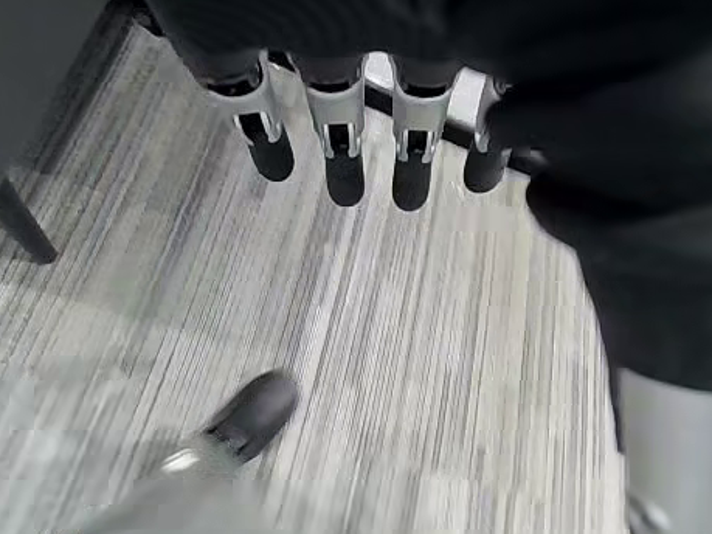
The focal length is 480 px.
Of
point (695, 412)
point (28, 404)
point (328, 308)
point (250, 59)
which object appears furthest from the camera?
point (328, 308)

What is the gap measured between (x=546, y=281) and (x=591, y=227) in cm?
87.6

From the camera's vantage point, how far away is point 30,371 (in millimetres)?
544

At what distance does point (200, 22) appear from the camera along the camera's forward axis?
0.08m

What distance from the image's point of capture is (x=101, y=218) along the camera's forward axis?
62.9 cm

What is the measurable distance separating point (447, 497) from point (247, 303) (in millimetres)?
380

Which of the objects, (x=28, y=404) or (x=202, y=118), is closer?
(x=28, y=404)

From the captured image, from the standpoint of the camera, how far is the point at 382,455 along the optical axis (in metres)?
0.64

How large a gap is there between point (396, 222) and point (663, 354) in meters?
0.74

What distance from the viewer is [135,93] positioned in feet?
2.33

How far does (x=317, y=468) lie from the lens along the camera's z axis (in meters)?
0.60

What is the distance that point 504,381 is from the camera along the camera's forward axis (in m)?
0.75

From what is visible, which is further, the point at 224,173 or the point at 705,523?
the point at 224,173

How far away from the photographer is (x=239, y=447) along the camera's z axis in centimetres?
57.2

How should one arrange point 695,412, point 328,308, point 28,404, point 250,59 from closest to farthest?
1. point 695,412
2. point 250,59
3. point 28,404
4. point 328,308

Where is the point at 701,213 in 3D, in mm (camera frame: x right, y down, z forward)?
(38, -6, 51)

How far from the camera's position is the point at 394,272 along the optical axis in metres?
0.76

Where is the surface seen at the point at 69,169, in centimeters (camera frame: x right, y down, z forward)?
(-35.4, -11.9, 63.6)

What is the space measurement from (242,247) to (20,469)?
340 millimetres

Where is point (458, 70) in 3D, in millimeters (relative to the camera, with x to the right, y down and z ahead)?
(25, -47, 117)

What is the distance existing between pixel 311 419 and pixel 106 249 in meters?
0.33

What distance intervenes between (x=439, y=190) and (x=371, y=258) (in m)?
0.21

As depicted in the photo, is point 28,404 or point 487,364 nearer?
point 28,404
